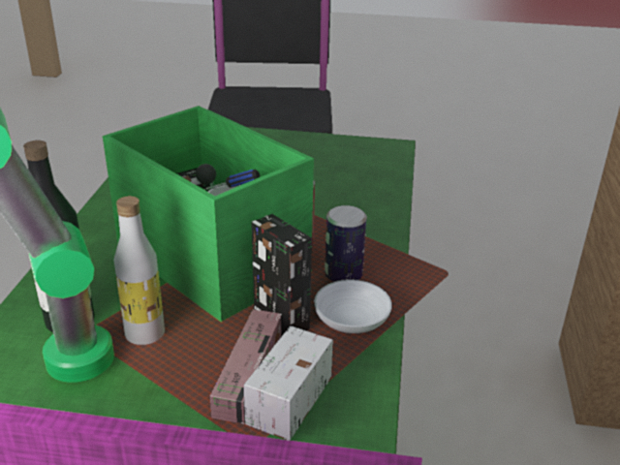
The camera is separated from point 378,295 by 116.8 centimeters.
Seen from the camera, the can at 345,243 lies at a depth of 118.3 centimeters.
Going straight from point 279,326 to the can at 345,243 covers 18.6 centimeters.
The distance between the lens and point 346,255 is 119.5 centimeters.
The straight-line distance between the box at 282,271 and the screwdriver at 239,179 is 18.0 centimeters.
